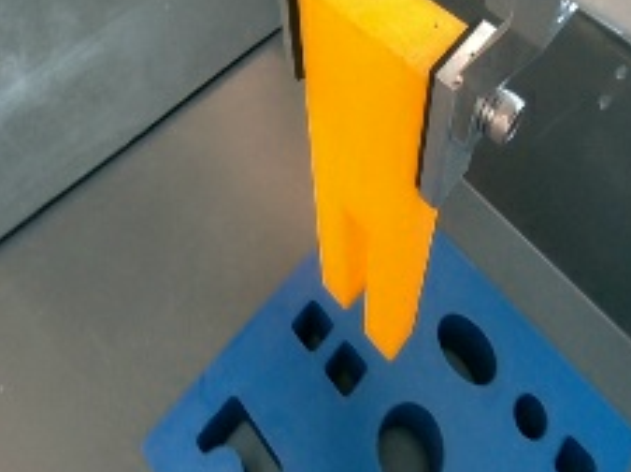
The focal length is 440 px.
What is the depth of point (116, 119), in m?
0.421
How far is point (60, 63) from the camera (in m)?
0.395
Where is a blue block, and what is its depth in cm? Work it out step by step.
Position in the image: (517, 448)
Edges: (180, 398), (604, 398)
Span in the image = 604 - 180 = 424 px
Real span ~ 28.1 cm
Distance from the camera = focal length * real span / span in the image = 440 * 28.1 / 424 = 29.2 cm
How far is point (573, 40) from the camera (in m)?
0.331
